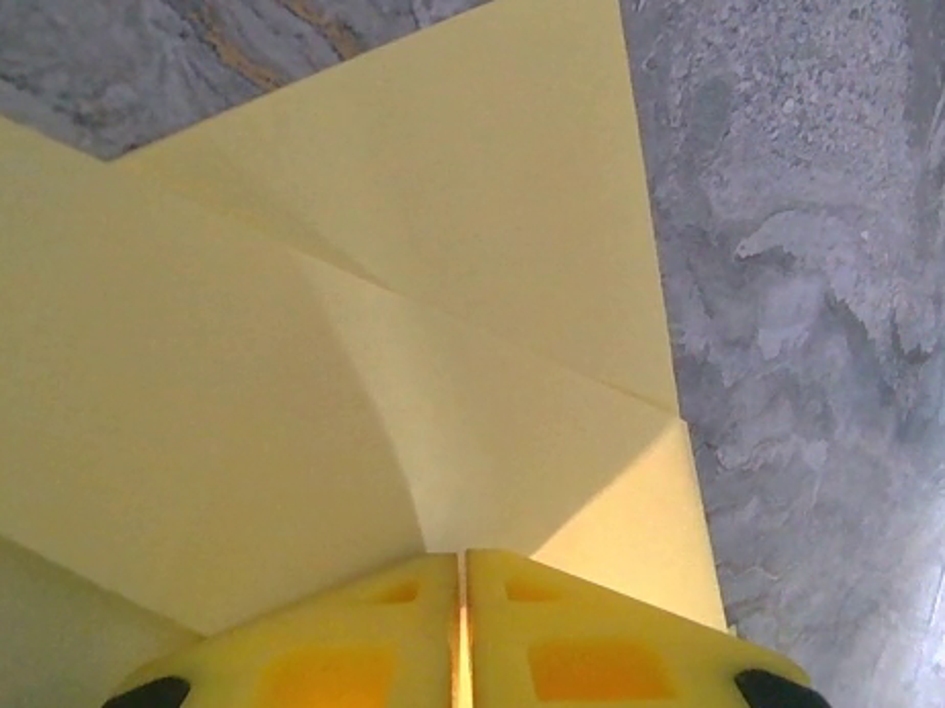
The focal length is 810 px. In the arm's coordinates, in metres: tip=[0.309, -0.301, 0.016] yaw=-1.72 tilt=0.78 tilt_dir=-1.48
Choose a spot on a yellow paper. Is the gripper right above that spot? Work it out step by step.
Yellow paper: pixel (459, 166)
Where the gripper would land: (444, 586)
Offset right in the image ~ 0.001 m
Offset up in the image ~ 0.050 m
Image right, in the arm's axes = (cos(yaw), sin(yaw)) = (cos(-1.72), sin(-1.72)) = (-0.149, -0.989)
Image up, in the arm's axes = (-sin(yaw), cos(yaw)) = (0.989, -0.149)
Move = offset right * image right + offset up * image up = 0.001 * (-0.149, -0.989) + 0.050 * (0.989, -0.149) = (0.049, -0.008) m
New position = tip + move = (0.309, -0.301) + (0.049, -0.008) = (0.358, -0.309) m
Length of the move = sqrt(0.049**2 + (-0.008)**2) = 0.050 m
Lined up (within 0.02 m)? 0.050 >= 0.02, so no
